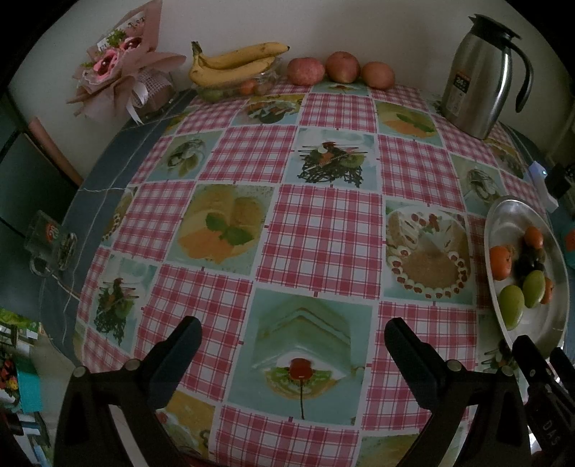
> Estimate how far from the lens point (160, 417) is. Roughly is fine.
0.16 m
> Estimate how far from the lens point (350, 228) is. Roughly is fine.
0.23 m
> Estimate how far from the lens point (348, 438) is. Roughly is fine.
0.14 m
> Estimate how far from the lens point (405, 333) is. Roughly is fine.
0.08 m
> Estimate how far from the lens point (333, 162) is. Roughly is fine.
0.27 m
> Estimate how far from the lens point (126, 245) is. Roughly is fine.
0.26 m
